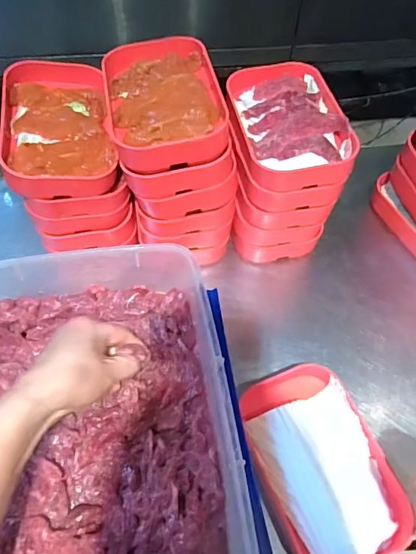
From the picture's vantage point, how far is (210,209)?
53.0 cm

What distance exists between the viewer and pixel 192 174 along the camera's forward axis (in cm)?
47.7

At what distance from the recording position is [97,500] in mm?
408

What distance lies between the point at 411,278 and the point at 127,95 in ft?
1.47

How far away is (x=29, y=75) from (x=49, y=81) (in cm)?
2.3

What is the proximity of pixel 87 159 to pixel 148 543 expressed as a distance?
1.270 ft

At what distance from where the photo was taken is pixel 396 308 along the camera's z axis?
603 mm

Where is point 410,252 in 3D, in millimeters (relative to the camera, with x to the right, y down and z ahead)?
(289, -35, 645)

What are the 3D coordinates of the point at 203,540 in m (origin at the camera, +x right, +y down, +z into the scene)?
(-0.004, 0.220, 0.389)

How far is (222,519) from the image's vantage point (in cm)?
41.4

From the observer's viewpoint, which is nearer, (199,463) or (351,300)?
(199,463)

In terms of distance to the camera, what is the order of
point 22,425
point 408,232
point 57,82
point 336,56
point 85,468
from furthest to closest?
point 336,56, point 408,232, point 57,82, point 85,468, point 22,425

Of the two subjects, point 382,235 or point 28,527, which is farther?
point 382,235

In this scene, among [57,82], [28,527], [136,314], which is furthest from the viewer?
[57,82]

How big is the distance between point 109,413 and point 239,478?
0.14 metres

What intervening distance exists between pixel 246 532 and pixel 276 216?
34.7 cm

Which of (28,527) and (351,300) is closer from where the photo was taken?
(28,527)

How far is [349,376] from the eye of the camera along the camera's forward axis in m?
0.56

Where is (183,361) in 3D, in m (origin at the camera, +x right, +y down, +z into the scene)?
(-0.026, 0.089, 0.486)

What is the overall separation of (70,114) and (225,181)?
208 millimetres

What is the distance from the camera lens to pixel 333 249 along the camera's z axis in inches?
25.23

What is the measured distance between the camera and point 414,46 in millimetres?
1398

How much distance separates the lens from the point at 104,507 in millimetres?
398
